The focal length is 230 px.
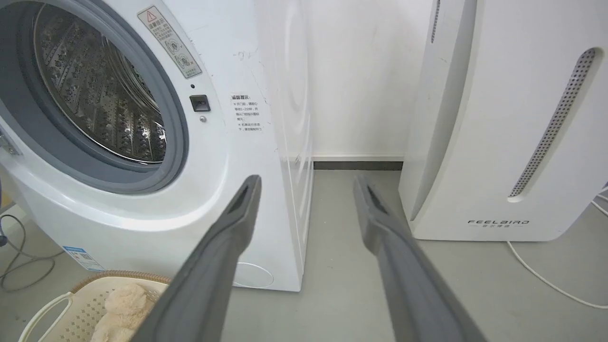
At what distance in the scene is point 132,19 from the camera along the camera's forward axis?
25.4 centimetres

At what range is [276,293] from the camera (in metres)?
0.568

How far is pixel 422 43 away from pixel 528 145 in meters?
0.405

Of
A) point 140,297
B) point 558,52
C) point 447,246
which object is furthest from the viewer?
point 447,246

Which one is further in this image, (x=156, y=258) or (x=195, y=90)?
(x=156, y=258)

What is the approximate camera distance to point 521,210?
0.522 metres

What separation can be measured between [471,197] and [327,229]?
382mm

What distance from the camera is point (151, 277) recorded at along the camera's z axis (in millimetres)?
464

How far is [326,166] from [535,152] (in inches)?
24.78

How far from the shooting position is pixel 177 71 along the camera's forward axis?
28.4 centimetres

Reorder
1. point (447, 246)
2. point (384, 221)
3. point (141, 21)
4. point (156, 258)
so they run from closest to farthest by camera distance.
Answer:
point (384, 221) < point (141, 21) < point (156, 258) < point (447, 246)

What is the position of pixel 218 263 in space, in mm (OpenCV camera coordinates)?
(-25, 28, 68)

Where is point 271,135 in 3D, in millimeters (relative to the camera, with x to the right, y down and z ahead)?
(-40, -42, 300)

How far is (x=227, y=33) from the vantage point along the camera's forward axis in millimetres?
236

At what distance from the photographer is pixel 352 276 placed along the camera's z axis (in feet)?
1.934

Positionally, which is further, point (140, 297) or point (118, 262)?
point (118, 262)

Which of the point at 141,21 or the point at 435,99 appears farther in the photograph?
the point at 435,99

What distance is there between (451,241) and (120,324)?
0.792m

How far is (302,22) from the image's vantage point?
23.14 inches

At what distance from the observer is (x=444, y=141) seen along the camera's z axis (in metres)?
0.487

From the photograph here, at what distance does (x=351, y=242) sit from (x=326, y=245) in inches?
2.83

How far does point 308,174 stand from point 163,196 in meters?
0.408

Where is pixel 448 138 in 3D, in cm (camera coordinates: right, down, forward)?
(30.1, -6.2, 48.1)
